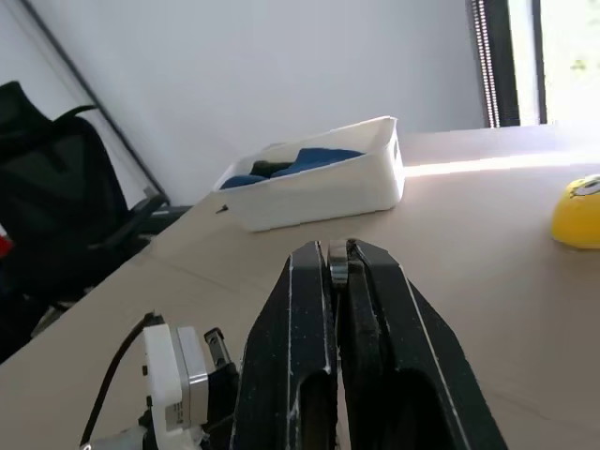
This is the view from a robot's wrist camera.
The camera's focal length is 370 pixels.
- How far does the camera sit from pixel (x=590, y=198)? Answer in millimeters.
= 285
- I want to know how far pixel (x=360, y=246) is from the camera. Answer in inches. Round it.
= 3
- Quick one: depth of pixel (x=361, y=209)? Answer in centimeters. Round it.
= 47
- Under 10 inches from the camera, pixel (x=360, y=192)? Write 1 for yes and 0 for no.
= 0
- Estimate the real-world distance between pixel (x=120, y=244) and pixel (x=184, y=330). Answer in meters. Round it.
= 0.81
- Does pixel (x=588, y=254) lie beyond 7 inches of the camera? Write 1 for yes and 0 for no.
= 1
